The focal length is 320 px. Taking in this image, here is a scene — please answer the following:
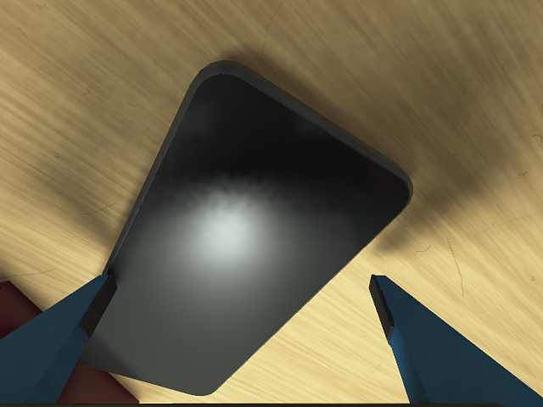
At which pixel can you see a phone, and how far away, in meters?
(237, 231), 0.106 meters

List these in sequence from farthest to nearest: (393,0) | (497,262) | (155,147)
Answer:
1. (497,262)
2. (155,147)
3. (393,0)

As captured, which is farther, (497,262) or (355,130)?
(497,262)

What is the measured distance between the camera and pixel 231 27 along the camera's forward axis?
80mm

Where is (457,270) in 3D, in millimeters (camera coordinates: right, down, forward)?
(74, 27, 128)

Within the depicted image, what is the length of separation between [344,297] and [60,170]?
0.379ft

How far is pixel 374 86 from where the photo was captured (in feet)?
0.29

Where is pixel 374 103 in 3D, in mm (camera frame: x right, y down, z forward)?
(29, -28, 91)

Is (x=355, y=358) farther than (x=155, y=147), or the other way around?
(x=355, y=358)

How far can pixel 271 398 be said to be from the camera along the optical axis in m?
0.18

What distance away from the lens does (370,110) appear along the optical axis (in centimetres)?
9.2

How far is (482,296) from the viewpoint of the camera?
13.7 centimetres

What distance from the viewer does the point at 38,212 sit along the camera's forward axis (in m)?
0.11

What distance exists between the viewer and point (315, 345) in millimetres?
156

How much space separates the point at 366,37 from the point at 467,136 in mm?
44

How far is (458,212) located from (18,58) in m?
0.14

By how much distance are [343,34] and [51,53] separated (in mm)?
75

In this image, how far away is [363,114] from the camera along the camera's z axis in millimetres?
93
